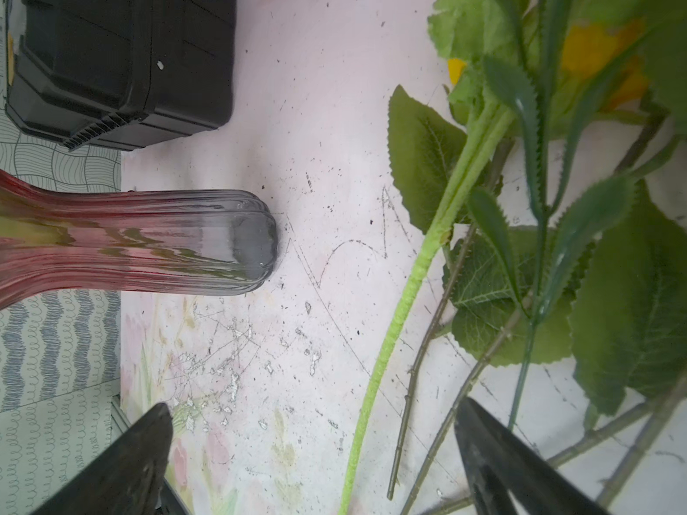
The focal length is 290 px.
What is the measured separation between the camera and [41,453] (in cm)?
56.6

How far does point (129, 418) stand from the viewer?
23.50 inches

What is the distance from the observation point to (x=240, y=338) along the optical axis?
341mm

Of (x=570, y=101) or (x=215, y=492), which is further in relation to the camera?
(x=215, y=492)

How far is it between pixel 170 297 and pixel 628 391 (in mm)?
521

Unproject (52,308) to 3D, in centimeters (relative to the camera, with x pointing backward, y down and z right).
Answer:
(-56.0, 10.3, -62.7)

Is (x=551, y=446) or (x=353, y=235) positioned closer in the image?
(x=551, y=446)

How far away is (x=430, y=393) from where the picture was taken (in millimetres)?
210

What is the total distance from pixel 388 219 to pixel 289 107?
0.504 ft

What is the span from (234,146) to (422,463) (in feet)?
1.12

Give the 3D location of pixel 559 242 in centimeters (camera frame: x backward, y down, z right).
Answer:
(-10.4, -0.5, 6.9)

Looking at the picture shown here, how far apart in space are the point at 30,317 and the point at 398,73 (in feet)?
2.61

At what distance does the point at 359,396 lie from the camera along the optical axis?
24.4 cm

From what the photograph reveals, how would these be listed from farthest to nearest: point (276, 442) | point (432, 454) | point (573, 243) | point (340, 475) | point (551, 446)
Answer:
point (276, 442) > point (340, 475) > point (432, 454) > point (551, 446) > point (573, 243)

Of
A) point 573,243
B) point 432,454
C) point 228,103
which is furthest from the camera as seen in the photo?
point 228,103

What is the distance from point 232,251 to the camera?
0.26 meters

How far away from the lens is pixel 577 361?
12.9cm

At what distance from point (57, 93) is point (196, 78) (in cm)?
12.9

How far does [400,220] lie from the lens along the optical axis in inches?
8.65

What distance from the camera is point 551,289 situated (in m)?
0.11

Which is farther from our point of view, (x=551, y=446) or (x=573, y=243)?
(x=551, y=446)

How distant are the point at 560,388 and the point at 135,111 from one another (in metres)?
0.38

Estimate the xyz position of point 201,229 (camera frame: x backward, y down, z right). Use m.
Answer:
(-0.236, -0.022, -0.123)
